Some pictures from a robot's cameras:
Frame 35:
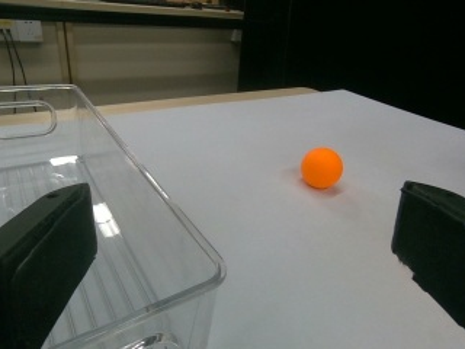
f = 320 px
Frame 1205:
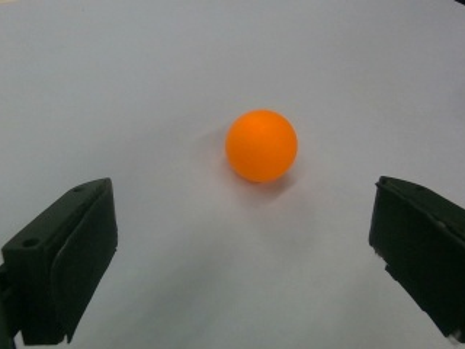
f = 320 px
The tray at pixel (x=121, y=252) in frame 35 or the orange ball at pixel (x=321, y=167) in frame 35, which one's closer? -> Closer: the tray
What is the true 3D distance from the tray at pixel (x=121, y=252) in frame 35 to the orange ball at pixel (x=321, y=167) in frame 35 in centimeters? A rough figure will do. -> Best guess: 19 centimeters.
